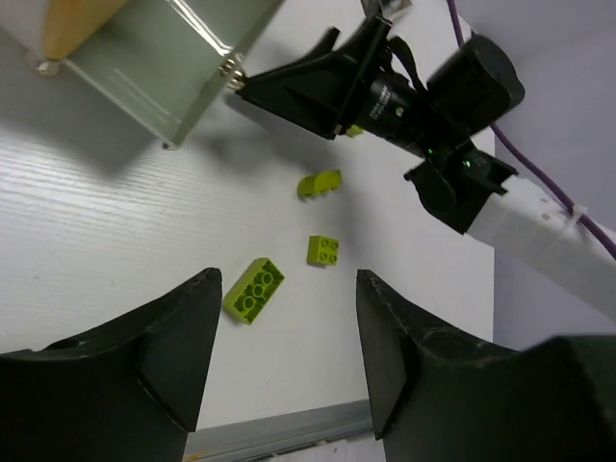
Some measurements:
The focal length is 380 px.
How far should I advance the hand so its fingertips are level with the yellow-green lego @ (260,281) in m? -> 0.126
Say whether the yellow-green lego @ (260,281) is left of the gripper. -> yes
